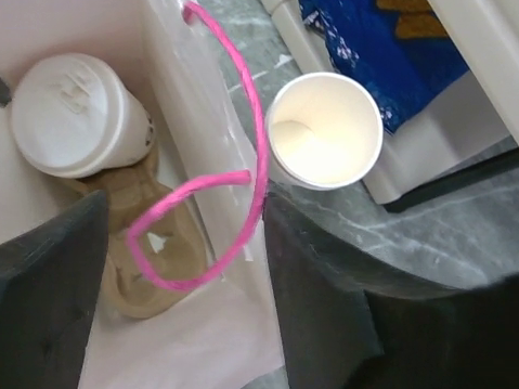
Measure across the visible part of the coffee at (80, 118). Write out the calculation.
Real span ≈ 8.4 cm
Edges: (64, 54), (94, 174)
Apparent span = √((94 - 64)² + (174 - 54)²) = 124 px
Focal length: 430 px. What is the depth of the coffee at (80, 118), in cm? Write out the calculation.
Depth = focal length · real span / apparent span = 430 · 8.4 / 124 = 29.1 cm
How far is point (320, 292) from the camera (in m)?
0.077
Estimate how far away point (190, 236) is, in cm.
39.6
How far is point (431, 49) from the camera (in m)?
0.405
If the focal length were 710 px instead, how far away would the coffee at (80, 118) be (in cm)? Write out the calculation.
Depth = focal length · real span / apparent span = 710 · 8.4 / 124 = 48.1 cm
